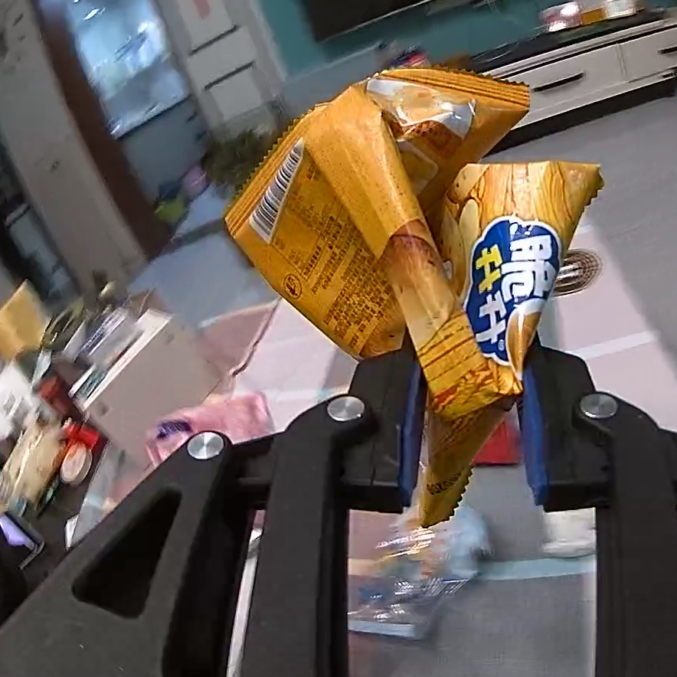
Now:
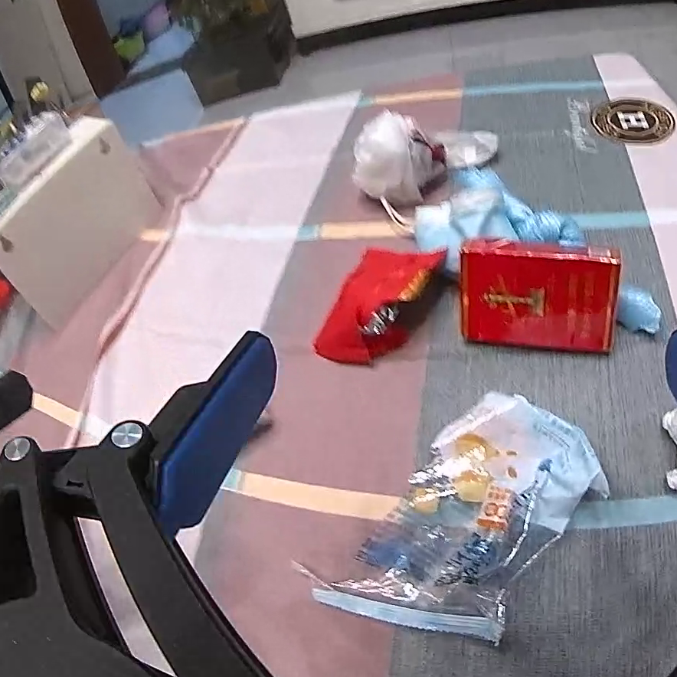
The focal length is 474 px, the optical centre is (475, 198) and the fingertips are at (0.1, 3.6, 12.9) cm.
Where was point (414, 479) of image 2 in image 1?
[379, 546]
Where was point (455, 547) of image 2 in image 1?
[407, 588]
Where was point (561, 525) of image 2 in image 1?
[468, 574]
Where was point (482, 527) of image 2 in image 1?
[424, 576]
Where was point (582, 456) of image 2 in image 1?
[473, 529]
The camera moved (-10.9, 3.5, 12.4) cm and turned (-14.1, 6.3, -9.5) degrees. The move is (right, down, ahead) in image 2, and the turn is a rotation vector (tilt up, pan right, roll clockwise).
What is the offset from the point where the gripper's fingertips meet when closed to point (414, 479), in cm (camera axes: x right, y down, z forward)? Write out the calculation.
Same point in image 1: (379, 546)
Lens distortion: too large to triangulate
Estimated depth ≈ 19.6 cm
Right of the camera ≈ -2.9 cm
Down from the camera ≈ 13.4 cm
From the fingertips = (right, down, depth) - fingertips = (-2.9, 13.4, 19.6) - (0.1, 3.6, 12.9) = (-3.0, 9.8, 6.7) cm
Would the fingertips close on that exact spot? no
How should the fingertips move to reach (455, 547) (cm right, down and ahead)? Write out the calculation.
Same point in image 1: (407, 588)
Lens distortion: too large to triangulate
Estimated depth ≈ 18.2 cm
Right of the camera ≈ -1.0 cm
Down from the camera ≈ 16.8 cm
From the fingertips = (right, down, depth) - fingertips = (-1.0, 16.8, 18.2) - (0.1, 3.6, 12.9) = (-1.1, 13.2, 5.3) cm
Would the fingertips close on that exact spot? no
